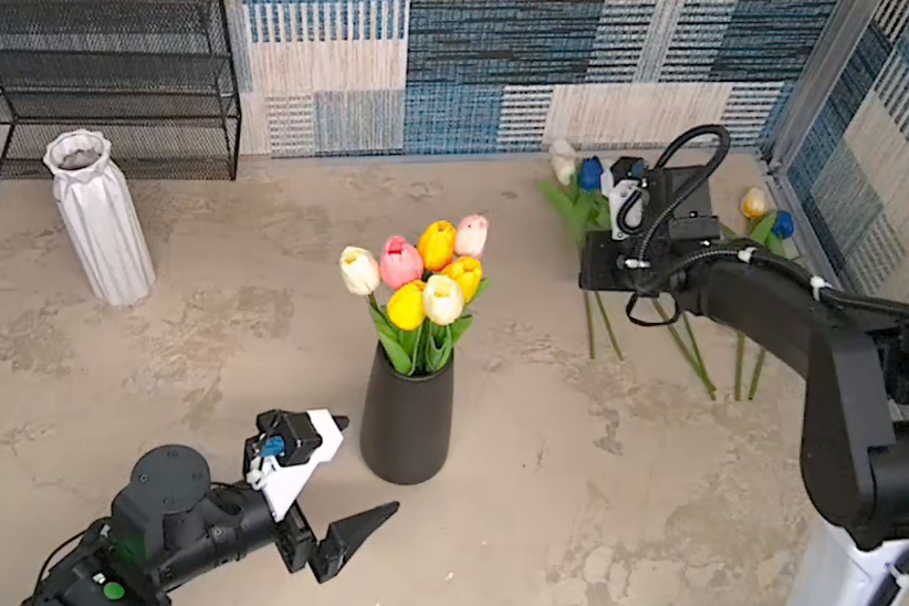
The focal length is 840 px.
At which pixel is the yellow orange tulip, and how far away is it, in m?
(437, 239), 0.722 m
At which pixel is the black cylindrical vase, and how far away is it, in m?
(416, 411), 0.886 m
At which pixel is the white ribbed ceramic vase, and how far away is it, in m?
(131, 274), 1.043 m
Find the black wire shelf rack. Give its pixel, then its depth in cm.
(152, 79), 117.3 cm
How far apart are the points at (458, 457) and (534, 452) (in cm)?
8.6
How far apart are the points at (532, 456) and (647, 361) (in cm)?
20.0
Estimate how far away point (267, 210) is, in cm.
118.2
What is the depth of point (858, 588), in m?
0.570
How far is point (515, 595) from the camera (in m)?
0.848
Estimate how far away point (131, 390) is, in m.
0.998
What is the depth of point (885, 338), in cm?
56.0
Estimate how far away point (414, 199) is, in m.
1.197
